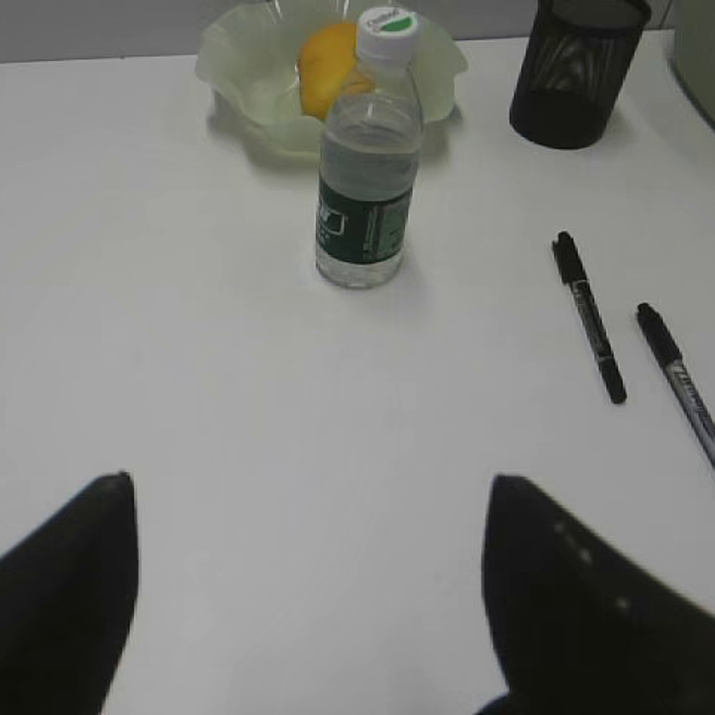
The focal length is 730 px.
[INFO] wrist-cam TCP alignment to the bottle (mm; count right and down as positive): +40, -32
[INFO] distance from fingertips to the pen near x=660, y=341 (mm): 406
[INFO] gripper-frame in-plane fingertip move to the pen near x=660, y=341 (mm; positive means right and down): +223, +94
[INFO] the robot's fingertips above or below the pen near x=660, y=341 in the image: below
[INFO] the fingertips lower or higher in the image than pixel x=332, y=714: higher
